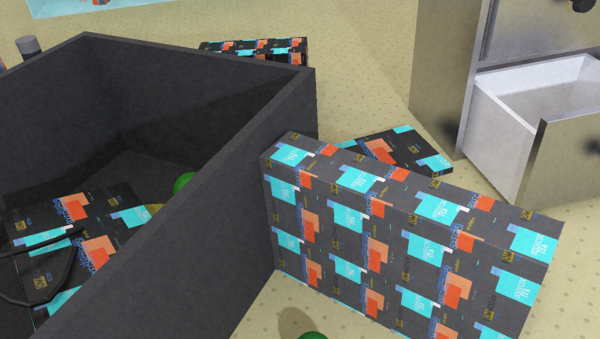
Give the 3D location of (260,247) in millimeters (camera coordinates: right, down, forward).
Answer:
(-47, 93, 548)

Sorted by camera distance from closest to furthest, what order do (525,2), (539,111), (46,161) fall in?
(525,2) < (46,161) < (539,111)

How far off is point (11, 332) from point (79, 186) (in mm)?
274

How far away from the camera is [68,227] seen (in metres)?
0.546

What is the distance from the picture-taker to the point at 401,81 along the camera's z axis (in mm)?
980

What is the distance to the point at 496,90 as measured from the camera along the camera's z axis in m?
0.731

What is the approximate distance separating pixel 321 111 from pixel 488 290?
1.841 feet

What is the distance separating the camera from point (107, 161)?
80.7 cm

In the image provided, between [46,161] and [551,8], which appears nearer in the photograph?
[551,8]

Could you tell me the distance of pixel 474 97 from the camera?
0.692 m

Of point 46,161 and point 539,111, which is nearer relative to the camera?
point 46,161

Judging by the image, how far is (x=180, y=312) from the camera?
0.423m

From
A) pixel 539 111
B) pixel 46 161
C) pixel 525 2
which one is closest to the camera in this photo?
pixel 525 2

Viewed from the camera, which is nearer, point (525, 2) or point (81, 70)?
point (525, 2)

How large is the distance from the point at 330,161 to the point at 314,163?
1.6 centimetres

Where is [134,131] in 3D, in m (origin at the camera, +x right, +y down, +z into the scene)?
(-0.289, -0.066, 0.798)

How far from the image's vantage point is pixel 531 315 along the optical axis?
530 mm

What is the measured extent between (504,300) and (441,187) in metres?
0.110

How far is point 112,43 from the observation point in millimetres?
689

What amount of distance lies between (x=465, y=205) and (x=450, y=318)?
123 millimetres

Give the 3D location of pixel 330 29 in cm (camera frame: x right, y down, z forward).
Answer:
(8.1, -37.1, 122.5)

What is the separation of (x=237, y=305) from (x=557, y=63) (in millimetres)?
605

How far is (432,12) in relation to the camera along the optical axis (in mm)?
728
